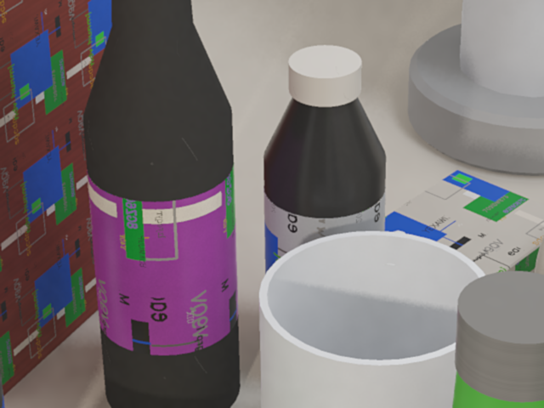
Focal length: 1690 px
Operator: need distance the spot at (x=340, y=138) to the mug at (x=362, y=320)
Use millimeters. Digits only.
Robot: 78
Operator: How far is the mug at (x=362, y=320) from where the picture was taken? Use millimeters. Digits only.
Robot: 707
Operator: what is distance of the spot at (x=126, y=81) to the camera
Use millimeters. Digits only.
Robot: 649
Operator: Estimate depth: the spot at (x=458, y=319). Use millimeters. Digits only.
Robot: 400
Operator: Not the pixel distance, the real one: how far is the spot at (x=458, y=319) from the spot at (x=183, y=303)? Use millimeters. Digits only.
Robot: 303
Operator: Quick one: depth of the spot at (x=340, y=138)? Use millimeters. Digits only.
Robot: 693
